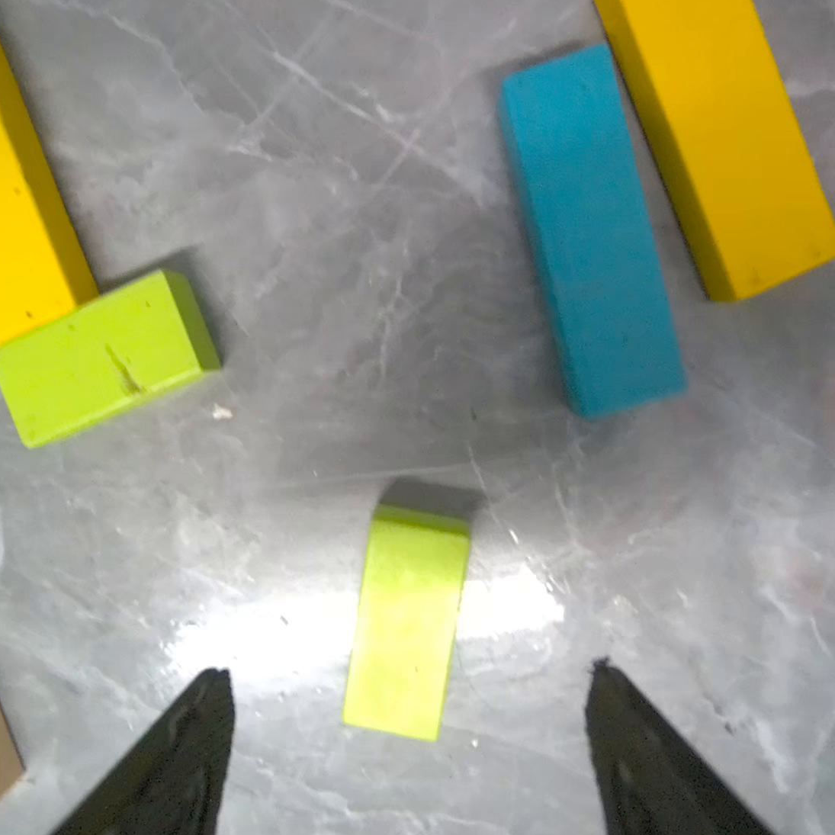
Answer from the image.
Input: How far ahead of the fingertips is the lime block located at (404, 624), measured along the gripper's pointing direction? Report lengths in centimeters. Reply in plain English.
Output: The along-axis distance from the fingertips to the lime block located at (404, 624) works out to 5 centimeters.
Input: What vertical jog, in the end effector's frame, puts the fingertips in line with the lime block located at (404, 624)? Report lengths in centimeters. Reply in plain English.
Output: The TCP, moving up or down in gripper coordinates to center on the lime block located at (404, 624), needs to go 3 centimeters down.
